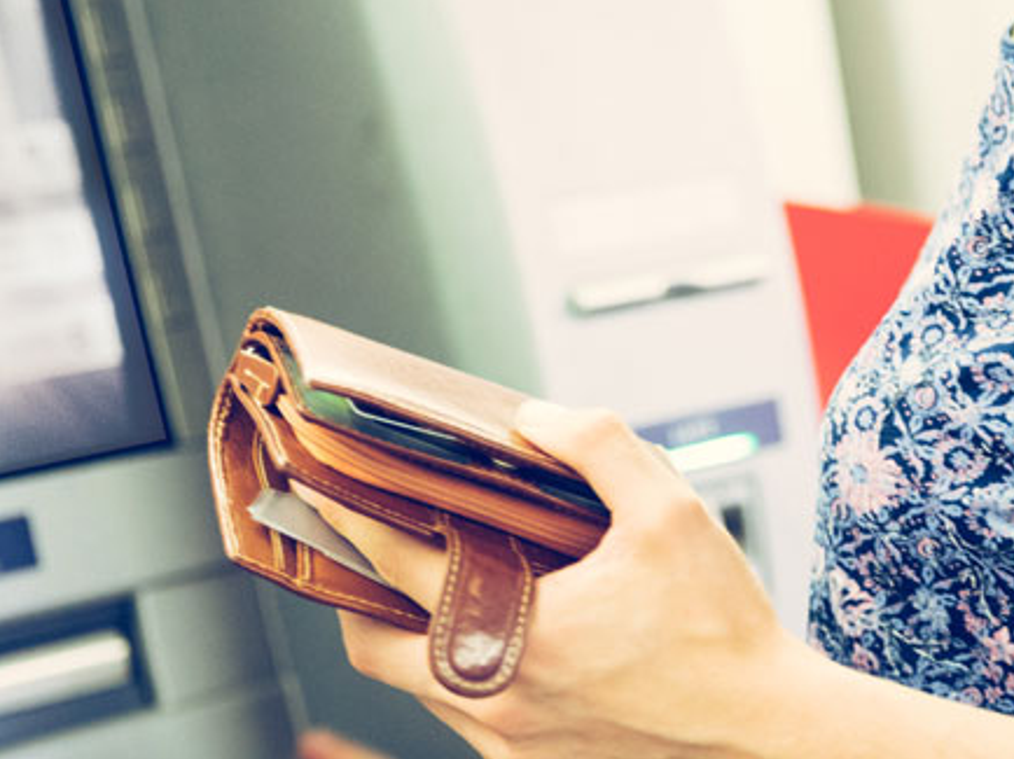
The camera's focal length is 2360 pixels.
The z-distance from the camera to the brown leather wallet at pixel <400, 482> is 71cm.
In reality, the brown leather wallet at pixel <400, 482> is 12cm wide.
